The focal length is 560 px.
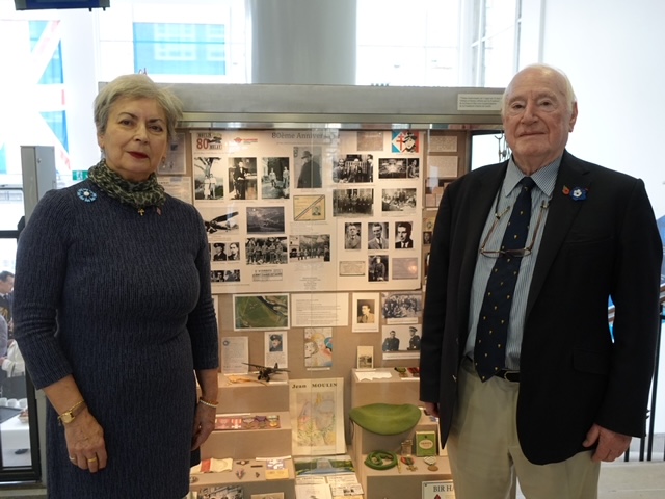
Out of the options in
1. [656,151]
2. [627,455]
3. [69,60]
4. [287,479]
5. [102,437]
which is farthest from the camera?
[69,60]

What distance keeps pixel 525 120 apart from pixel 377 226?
95 centimetres

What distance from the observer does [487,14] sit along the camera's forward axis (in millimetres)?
9734

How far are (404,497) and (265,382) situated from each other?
0.75m

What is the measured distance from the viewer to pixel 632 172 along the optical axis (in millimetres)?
5996

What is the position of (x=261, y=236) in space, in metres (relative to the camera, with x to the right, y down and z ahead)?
(-0.30, -0.05, 2.37)

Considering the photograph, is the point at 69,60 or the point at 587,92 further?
the point at 69,60

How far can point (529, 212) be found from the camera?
5.37ft

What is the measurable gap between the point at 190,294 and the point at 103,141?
17.4 inches

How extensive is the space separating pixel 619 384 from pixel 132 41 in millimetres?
9944

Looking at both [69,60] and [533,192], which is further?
[69,60]

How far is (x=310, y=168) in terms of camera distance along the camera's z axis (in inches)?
90.8

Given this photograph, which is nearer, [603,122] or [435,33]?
[603,122]

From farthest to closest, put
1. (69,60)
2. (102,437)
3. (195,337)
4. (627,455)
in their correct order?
(69,60) > (627,455) > (195,337) > (102,437)

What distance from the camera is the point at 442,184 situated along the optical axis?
2428mm

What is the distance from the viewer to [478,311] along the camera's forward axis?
1.66 m

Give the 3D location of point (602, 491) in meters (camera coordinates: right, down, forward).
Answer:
(1.38, 1.23, 2.86)

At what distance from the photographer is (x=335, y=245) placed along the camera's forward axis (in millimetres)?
2391

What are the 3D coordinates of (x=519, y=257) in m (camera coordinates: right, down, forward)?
(0.53, 0.02, 1.60)

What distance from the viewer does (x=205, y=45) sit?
32.1 ft

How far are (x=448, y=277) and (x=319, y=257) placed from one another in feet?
2.43

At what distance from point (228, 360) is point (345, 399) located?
0.55m

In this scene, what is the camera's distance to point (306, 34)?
2537 millimetres
